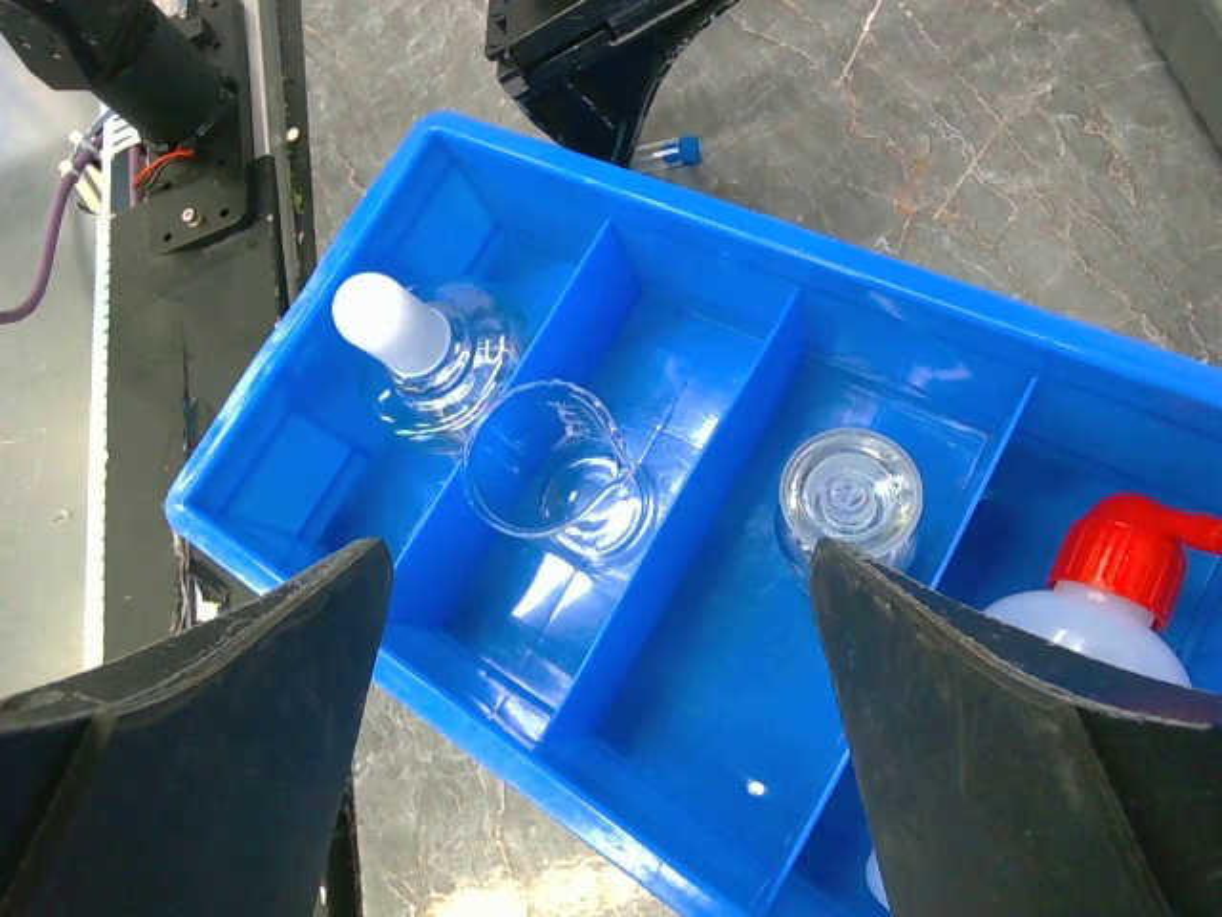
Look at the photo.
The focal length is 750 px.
Could you tell me how long the white cap @ (384, 319) is in the real world in centimetres? Round it. Say it as you would aloud.

five centimetres

Guess how far the blue divided tray @ (652, 698) is from the lens. Give it in centimetres. Round it. Say it as you would aloud.

twenty-nine centimetres

Test: the white cap @ (384, 319) width greater than 1.1 centimetres?

yes

Estimate how far from the lens the white cap @ (384, 319) is. Give it in centimetres. Round it. Say it as you would aloud.

twenty-six centimetres

